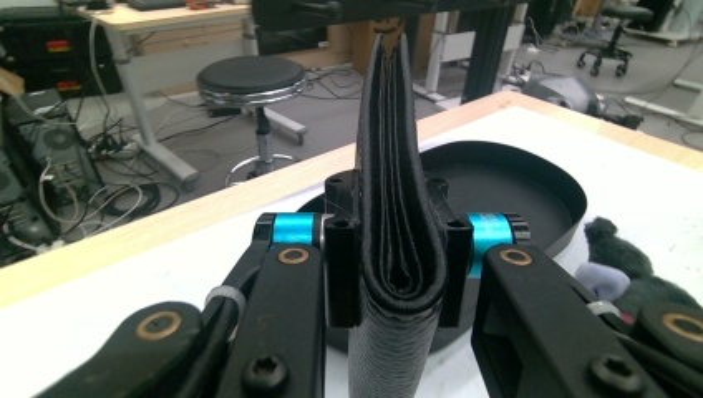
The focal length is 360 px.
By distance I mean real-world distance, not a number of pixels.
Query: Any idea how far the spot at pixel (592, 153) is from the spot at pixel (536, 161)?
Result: 13.1 cm.
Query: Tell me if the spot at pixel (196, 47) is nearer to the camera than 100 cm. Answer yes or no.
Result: No.
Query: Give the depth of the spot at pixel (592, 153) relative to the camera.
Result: 44.8 cm.
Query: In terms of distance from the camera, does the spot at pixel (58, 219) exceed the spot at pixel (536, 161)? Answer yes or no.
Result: Yes.
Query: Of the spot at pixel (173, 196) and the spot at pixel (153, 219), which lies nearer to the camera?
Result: The spot at pixel (153, 219).
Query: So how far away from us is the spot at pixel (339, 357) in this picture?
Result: 22.5 cm.
